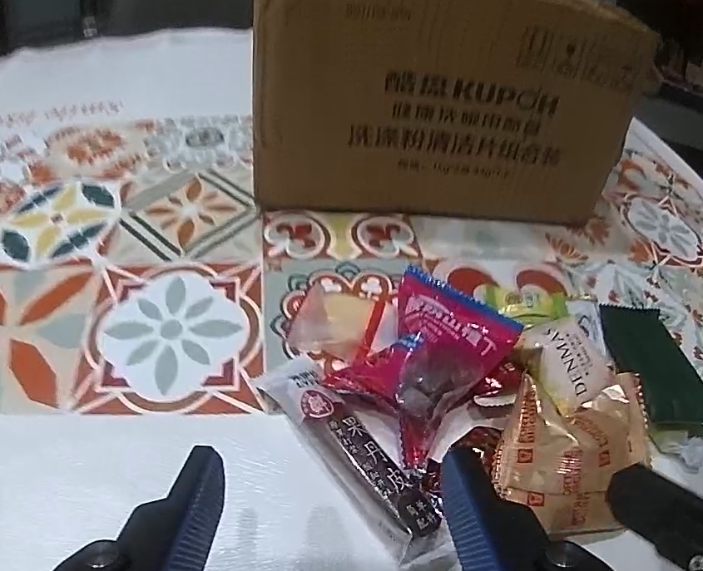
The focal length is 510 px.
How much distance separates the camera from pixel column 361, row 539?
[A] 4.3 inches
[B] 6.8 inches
B
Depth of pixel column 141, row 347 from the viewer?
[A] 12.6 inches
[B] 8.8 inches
B
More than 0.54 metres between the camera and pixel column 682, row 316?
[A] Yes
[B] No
B
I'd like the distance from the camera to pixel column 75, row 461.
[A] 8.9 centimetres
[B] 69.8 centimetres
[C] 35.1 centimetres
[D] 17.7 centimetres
D
